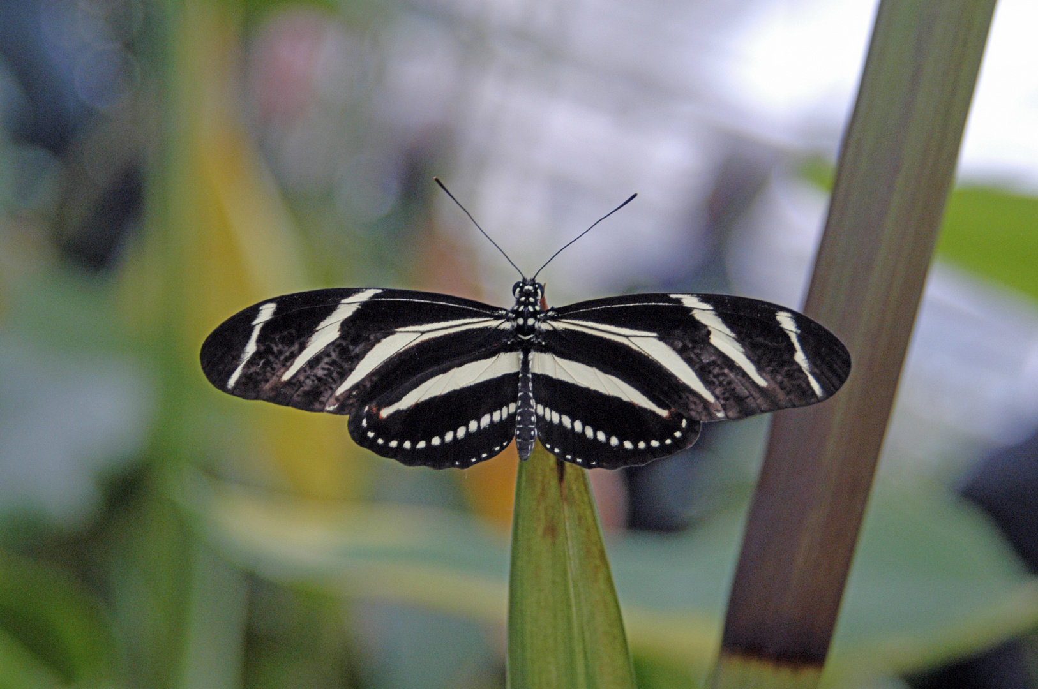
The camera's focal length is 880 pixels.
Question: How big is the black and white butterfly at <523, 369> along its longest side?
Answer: 84 millimetres

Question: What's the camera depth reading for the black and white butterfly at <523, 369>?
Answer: 122 millimetres

